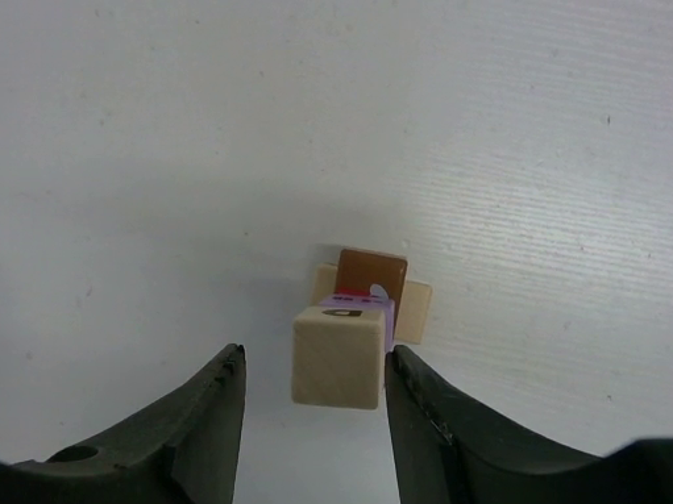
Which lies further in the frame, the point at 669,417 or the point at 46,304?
the point at 46,304

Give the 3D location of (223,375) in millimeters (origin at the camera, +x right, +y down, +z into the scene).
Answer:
(-26, 28, 115)

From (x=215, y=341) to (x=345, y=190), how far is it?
0.11 metres

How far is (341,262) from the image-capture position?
0.23 meters

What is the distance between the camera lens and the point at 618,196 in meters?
0.25

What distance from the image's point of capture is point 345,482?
273mm

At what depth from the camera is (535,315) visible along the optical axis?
258mm

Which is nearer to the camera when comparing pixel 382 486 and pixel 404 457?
pixel 404 457

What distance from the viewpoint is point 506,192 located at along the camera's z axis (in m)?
0.26

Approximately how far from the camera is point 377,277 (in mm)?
228

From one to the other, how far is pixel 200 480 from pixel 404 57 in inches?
8.91

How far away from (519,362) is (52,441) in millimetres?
268

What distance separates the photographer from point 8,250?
29.2 cm

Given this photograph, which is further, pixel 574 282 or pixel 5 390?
pixel 5 390

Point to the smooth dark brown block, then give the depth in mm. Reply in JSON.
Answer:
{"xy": [370, 275], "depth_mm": 228}

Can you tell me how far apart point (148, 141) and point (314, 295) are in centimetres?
12.2

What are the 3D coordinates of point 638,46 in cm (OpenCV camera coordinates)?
(14.0, -9.5, 24.7)

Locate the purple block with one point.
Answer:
[361, 300]

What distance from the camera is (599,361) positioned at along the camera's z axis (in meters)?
0.26
